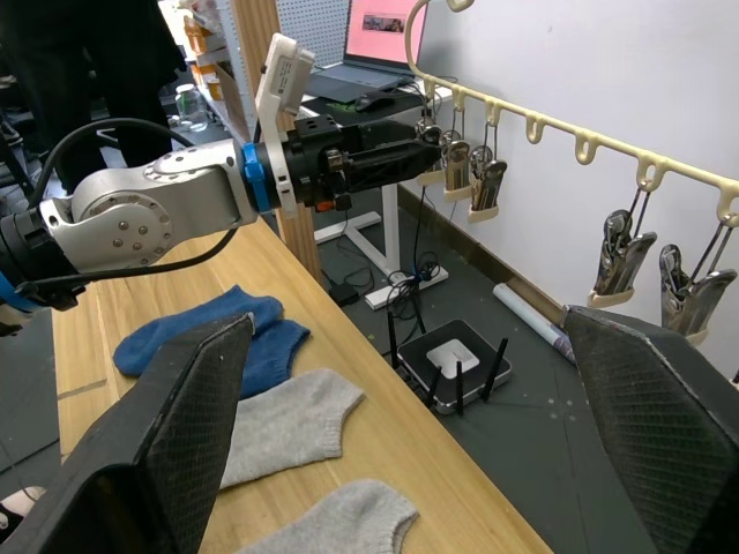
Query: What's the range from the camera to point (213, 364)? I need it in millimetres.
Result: 80 millimetres
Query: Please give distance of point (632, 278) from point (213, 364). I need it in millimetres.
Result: 255 millimetres
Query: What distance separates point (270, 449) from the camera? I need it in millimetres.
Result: 402 millimetres
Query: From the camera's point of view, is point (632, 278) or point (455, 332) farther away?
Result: point (455, 332)
